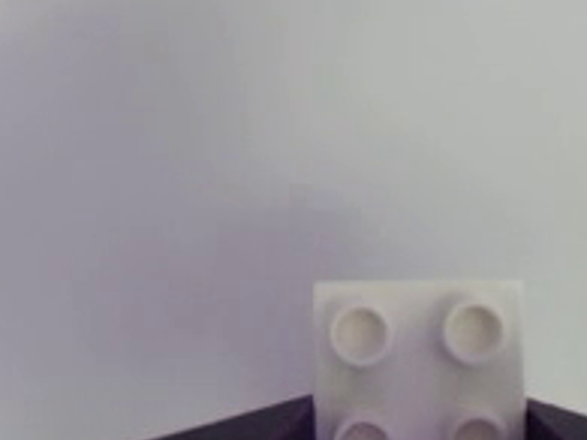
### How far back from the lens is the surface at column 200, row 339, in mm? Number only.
187

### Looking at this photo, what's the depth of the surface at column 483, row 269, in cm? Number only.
17.7

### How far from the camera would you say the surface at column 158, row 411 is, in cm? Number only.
18.5

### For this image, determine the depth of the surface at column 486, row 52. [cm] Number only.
19.0

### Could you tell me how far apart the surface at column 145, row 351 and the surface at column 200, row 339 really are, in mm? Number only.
17

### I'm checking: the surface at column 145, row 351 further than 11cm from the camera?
Yes.

